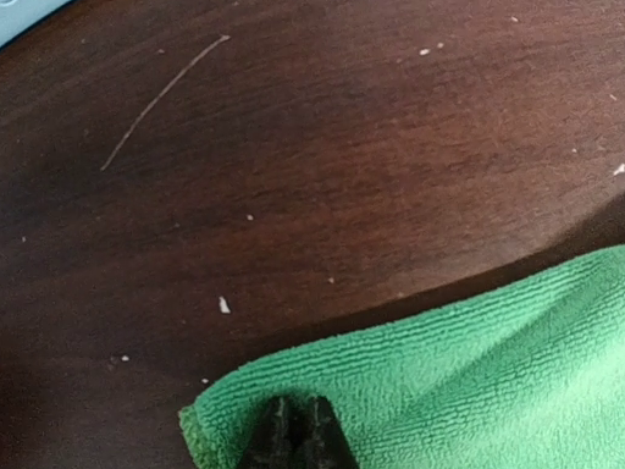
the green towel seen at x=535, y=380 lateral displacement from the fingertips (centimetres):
right 6.2
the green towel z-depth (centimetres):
8.7
